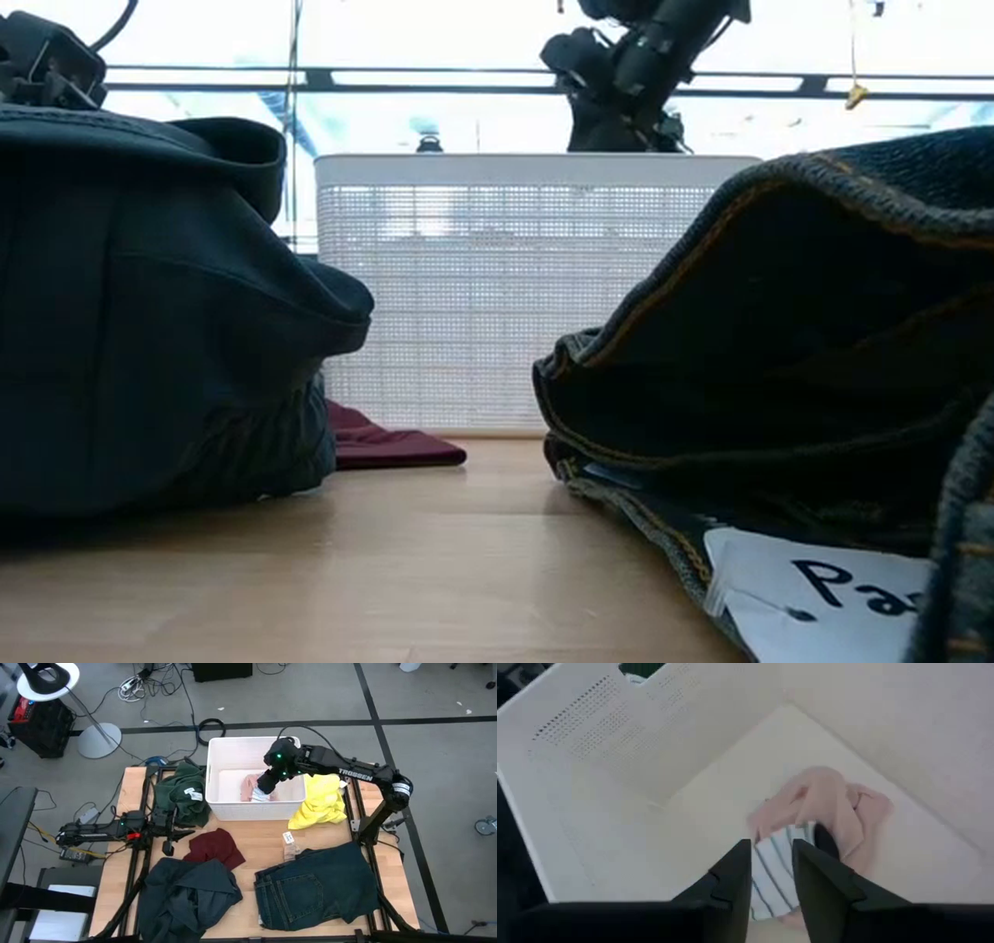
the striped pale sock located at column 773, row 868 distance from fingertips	17.2cm
